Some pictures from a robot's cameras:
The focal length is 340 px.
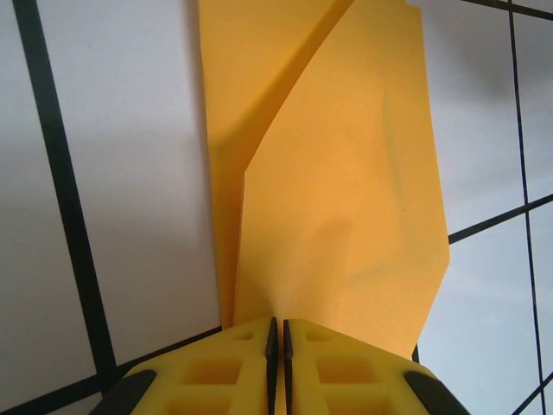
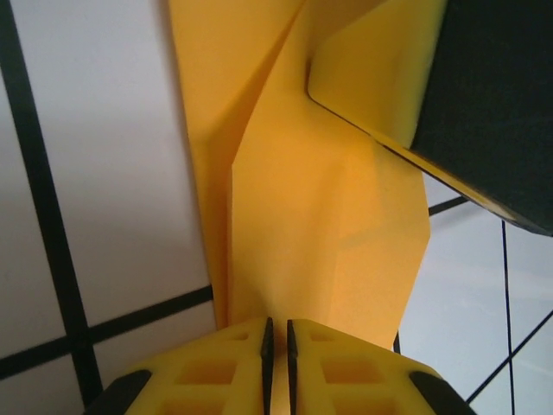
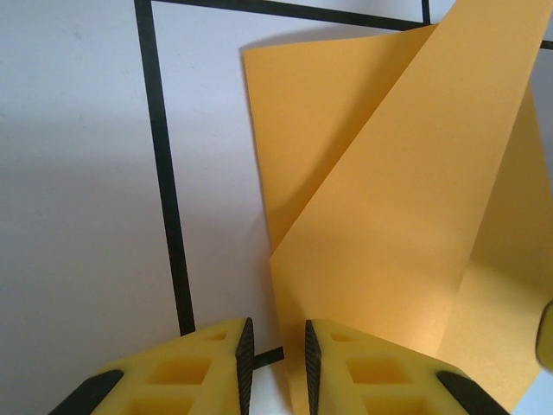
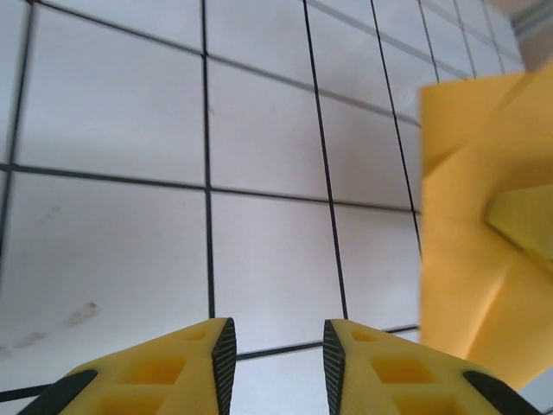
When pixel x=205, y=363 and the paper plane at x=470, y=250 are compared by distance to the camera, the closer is pixel x=205, y=363.
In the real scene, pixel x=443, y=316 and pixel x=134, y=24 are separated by 0.25 meters, point to point.
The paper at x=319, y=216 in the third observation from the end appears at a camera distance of 0.11 meters.
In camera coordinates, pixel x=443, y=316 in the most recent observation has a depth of 0.16 meters.
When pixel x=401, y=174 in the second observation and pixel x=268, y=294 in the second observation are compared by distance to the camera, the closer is pixel x=268, y=294 in the second observation.
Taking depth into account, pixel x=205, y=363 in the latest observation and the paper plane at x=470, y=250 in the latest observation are 0.14 meters apart.
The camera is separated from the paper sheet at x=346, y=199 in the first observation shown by 0.11 meters.
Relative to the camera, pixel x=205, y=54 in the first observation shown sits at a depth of 0.08 meters.
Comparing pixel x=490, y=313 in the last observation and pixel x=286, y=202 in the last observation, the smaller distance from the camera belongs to pixel x=490, y=313 in the last observation.
